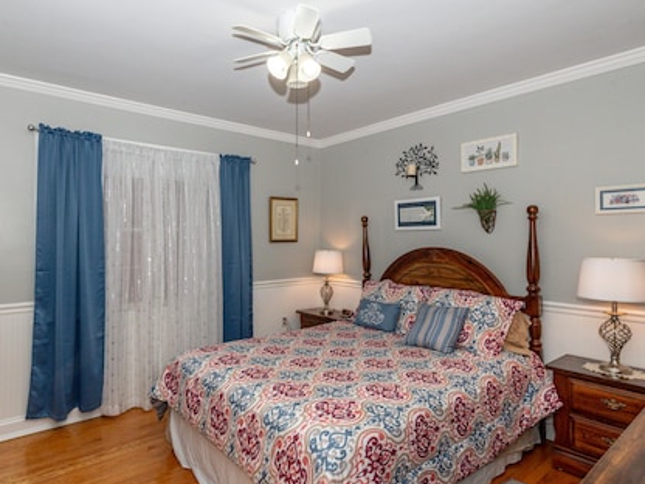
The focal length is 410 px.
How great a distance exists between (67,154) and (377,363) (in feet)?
9.05

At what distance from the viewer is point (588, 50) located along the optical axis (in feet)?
9.26

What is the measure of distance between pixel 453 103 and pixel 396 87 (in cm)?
67

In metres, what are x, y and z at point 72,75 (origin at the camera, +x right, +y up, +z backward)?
(-1.81, 1.20, -2.73)

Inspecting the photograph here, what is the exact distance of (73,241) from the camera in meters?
2.95

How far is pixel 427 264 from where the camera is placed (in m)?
3.76

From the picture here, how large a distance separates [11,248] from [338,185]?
3189 mm

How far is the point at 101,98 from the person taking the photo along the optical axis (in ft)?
10.3

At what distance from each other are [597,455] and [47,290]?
3803mm

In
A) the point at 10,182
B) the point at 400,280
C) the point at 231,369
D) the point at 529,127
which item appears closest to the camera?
the point at 231,369

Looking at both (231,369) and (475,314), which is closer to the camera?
(231,369)

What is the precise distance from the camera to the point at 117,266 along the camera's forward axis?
3193 millimetres

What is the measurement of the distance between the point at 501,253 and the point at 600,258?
2.35ft

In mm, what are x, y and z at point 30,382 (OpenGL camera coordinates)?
(-2211, -1060, -2788)

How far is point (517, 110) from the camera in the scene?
3.39 m

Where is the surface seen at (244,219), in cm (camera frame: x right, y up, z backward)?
(-81, 23, -404)

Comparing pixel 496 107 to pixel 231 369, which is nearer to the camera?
pixel 231 369

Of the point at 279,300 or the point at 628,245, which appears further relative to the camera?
the point at 279,300

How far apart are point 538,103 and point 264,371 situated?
9.20 ft

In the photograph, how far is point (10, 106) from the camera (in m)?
2.74

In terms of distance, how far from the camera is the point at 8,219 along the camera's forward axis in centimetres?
273

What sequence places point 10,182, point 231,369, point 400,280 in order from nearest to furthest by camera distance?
point 231,369
point 10,182
point 400,280

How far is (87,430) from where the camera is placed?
2.91 meters
